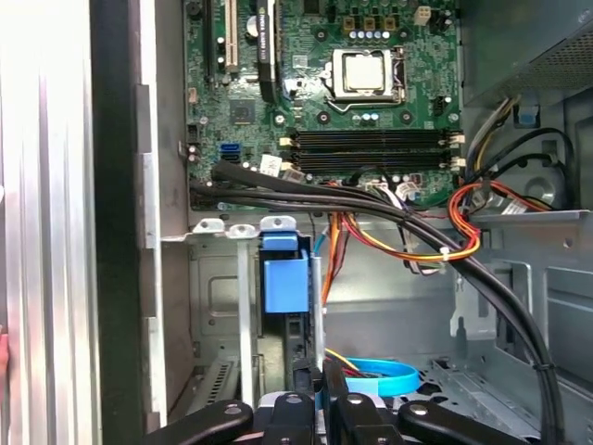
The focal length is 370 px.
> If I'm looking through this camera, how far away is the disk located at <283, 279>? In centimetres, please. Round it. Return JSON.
{"result_cm": 18}
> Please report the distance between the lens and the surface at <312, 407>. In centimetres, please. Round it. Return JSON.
{"result_cm": 11}
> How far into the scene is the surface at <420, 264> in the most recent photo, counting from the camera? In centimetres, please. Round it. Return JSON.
{"result_cm": 30}
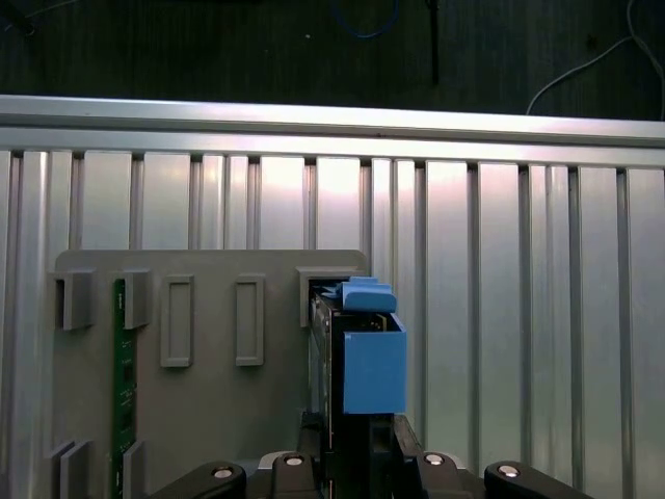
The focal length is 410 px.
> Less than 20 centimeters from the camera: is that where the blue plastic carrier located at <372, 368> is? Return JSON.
{"result": true}
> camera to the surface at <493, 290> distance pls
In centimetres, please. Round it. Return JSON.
{"result_cm": 30}
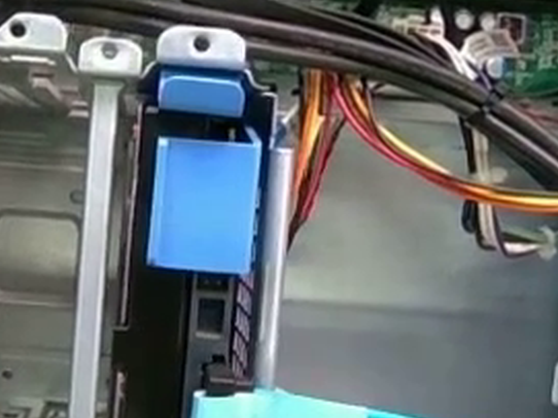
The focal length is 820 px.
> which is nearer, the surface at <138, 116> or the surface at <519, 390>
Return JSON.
{"result": "surface at <138, 116>"}
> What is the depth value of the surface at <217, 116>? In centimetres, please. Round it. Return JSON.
{"result_cm": 16}
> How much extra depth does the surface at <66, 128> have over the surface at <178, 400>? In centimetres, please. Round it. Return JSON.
{"result_cm": 14}
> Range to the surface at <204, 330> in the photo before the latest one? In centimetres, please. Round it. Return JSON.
{"result_cm": 27}
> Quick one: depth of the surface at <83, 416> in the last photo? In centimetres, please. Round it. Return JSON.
{"result_cm": 16}
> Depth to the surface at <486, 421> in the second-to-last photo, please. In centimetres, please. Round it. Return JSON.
{"result_cm": 30}
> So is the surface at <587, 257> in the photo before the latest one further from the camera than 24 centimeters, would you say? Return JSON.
{"result": true}
